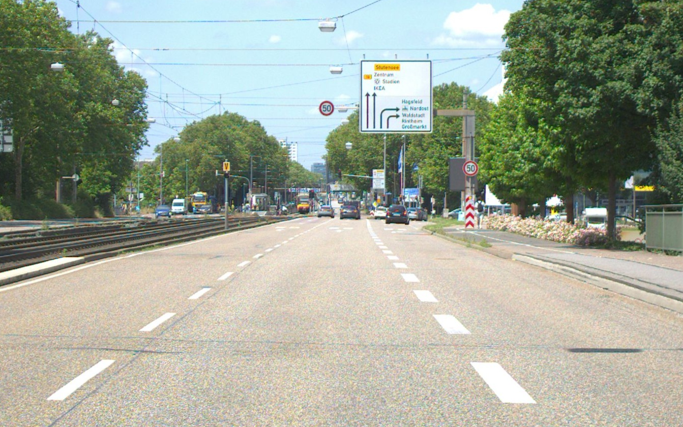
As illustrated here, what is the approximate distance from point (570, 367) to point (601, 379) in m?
0.92

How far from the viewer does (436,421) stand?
39.0 feet

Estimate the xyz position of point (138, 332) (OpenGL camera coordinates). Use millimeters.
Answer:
(-2145, -1242, -18348)

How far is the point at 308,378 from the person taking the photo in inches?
567

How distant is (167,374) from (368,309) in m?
8.20

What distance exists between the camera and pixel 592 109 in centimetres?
4535

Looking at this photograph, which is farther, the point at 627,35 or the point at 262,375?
the point at 627,35

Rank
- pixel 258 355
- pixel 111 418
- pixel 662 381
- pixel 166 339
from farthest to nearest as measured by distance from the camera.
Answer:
pixel 166 339
pixel 258 355
pixel 662 381
pixel 111 418

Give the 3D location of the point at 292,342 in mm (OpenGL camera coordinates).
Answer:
(-492, -1295, -17536)

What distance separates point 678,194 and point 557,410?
34.5 m

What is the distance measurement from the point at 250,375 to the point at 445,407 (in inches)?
93.0

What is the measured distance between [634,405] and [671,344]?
5084 mm

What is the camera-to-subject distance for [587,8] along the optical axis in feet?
154

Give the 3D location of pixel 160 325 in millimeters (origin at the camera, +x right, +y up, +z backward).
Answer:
(-1990, -1226, -19176)

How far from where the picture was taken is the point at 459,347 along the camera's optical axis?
17161 mm

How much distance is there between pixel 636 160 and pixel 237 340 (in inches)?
1316

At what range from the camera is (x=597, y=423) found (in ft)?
38.6

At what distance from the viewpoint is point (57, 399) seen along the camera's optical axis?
1280 centimetres

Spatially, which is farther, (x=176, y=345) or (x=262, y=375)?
(x=176, y=345)

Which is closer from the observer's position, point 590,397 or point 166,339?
point 590,397

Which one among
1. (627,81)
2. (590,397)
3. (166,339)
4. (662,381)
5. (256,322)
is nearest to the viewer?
(590,397)

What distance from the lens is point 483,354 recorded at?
1657 centimetres

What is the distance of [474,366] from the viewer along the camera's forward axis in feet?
50.4
